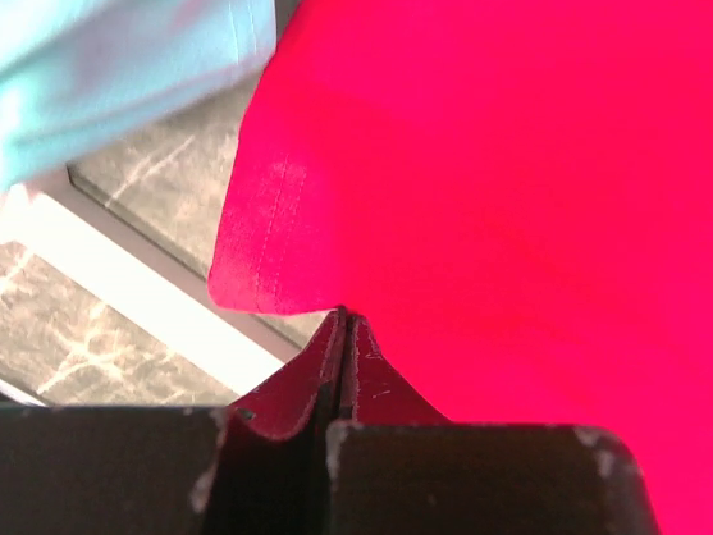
Determine whether the surface at <71, 79> or the surface at <548, 417> is closer to the camera.
Options: the surface at <71, 79> | the surface at <548, 417>

the surface at <71, 79>

Do you think the surface at <223, 160> or the surface at <8, 316> is closer to the camera?
Options: the surface at <223, 160> | the surface at <8, 316>

the surface at <223, 160>

How much distance separates the camera from the surface at <298, 145>?
Options: 17cm | 28cm | 11cm | 6cm

17cm

Find out if the surface at <14, 91> is farther than 7.1cm from the camera
Options: No | Yes

Yes

Please give distance of the surface at <71, 79> from the surface at <548, 417>.
Options: 9cm | 6cm | 13cm | 19cm

19cm

Length of the straight line joining the surface at <149, 465> and the surface at <223, 160>?
Options: 76cm | 145cm | 40cm | 21cm

21cm

What's the depth of the surface at <149, 465> in this frame?
Options: 6cm | 3cm

3cm

